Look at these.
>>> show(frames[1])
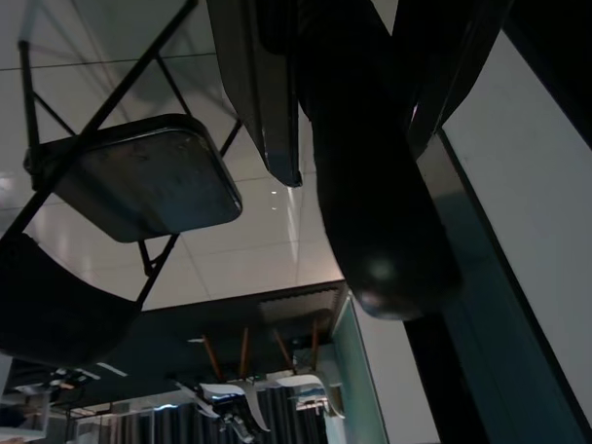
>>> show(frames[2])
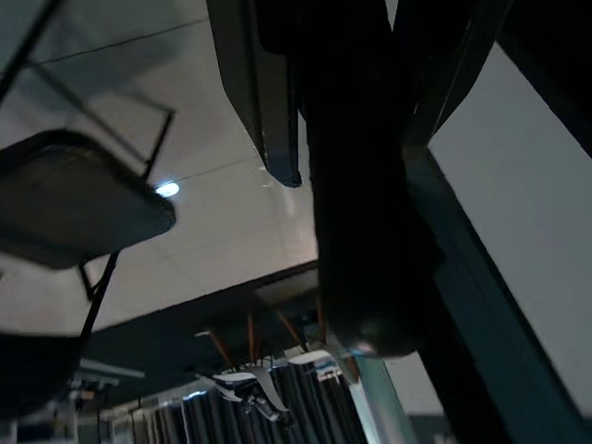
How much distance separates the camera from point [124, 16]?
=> 819 millimeters
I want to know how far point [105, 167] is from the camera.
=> 667 millimeters
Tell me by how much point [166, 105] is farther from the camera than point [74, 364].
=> 183 millimeters
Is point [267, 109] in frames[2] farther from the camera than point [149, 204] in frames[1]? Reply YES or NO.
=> NO
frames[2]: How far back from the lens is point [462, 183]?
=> 801 millimeters
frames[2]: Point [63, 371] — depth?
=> 820 millimeters
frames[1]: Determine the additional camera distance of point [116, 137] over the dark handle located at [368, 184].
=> 683 millimeters
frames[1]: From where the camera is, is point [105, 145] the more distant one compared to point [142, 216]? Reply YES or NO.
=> NO
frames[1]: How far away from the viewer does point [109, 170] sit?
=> 797 millimeters
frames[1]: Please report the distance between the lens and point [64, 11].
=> 855 millimeters
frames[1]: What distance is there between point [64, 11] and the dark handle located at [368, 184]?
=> 1056 millimeters
